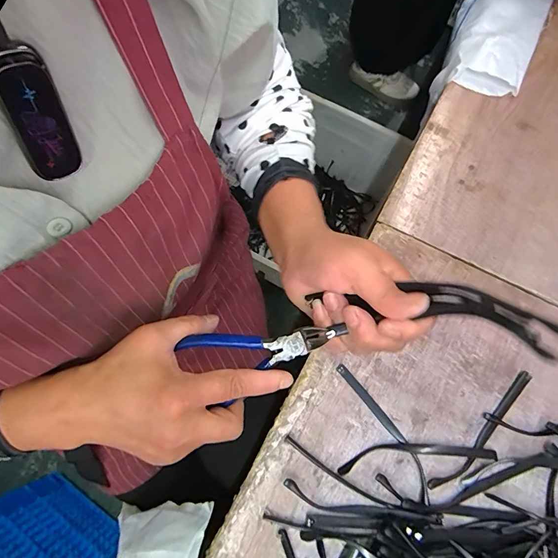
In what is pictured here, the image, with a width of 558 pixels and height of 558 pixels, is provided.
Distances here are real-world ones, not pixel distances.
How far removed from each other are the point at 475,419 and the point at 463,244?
0.553 feet

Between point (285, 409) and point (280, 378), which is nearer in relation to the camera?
point (280, 378)

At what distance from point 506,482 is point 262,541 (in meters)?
0.22

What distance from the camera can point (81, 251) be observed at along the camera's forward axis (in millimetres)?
222

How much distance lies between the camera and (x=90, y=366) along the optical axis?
0.25 metres

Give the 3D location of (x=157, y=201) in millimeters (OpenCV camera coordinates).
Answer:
(-77, -49, 238)

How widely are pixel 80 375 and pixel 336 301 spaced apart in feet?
0.57

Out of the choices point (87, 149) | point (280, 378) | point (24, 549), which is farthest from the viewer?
point (24, 549)

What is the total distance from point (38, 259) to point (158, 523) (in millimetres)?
337

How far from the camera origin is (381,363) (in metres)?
0.36

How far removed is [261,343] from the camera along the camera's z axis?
0.27 metres

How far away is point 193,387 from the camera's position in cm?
24.0

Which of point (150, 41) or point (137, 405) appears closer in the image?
point (150, 41)

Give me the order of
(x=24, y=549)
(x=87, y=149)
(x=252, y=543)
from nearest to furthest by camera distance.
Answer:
(x=87, y=149) → (x=252, y=543) → (x=24, y=549)

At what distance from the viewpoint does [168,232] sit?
26.1 cm

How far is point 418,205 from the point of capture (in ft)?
1.32

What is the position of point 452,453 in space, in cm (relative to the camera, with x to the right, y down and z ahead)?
(15.4, 15.5, 34.3)

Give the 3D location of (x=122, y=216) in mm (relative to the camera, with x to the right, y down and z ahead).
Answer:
(-93, -37, 223)

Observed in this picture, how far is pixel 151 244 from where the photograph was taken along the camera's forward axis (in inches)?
9.93

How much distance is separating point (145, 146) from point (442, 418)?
1.099ft

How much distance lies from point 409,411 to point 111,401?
10.11 inches

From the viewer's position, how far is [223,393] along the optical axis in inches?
9.84
